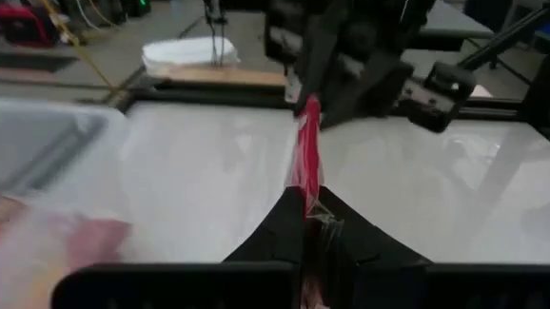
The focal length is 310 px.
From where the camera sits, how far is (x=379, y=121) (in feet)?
1.804

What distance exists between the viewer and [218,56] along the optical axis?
1.326 meters

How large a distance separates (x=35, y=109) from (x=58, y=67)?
334.4 cm

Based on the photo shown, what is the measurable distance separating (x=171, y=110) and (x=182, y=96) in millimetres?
39

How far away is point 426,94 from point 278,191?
0.222 meters

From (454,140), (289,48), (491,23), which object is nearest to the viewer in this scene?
(289,48)

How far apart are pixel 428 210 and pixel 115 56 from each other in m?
3.548

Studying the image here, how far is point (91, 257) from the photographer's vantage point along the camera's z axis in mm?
235

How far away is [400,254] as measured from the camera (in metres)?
0.061

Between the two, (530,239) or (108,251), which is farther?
(530,239)

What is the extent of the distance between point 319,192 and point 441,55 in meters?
0.902

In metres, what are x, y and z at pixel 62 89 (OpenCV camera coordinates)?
(-1.771, -0.539, 2.560)

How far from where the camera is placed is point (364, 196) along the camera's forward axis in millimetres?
398

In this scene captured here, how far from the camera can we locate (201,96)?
0.584m

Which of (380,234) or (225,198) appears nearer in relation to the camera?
(380,234)

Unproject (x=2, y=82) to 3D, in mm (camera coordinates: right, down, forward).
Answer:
(-2345, -622, 2646)

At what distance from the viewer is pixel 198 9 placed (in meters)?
4.929

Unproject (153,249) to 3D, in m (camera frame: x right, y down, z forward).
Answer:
(-0.128, 0.101, 0.327)

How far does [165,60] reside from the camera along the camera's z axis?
1.413 m

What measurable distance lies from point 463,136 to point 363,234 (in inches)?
21.17

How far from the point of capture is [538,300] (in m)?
0.035

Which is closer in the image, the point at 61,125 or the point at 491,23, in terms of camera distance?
the point at 61,125

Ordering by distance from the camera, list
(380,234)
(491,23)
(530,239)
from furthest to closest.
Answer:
1. (491,23)
2. (530,239)
3. (380,234)
